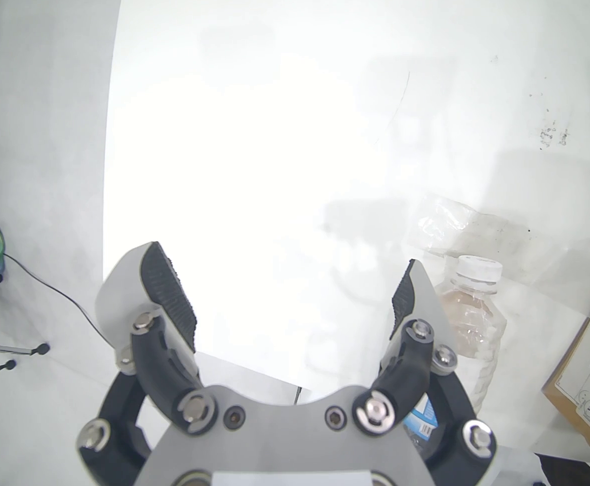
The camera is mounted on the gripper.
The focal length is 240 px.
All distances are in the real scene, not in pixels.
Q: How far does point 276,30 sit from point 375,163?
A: 14.2 cm
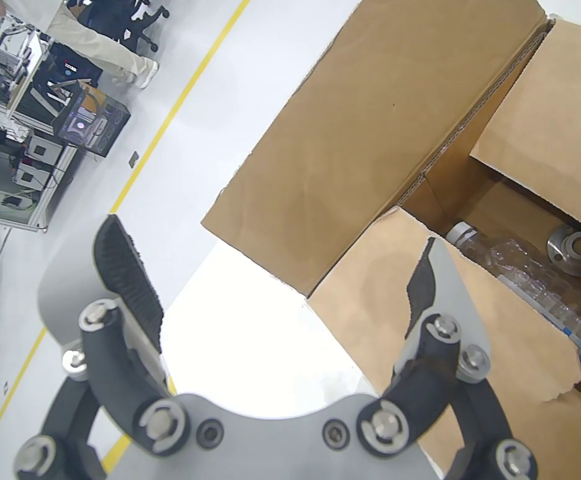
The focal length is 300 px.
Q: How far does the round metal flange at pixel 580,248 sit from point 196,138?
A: 179.3 cm
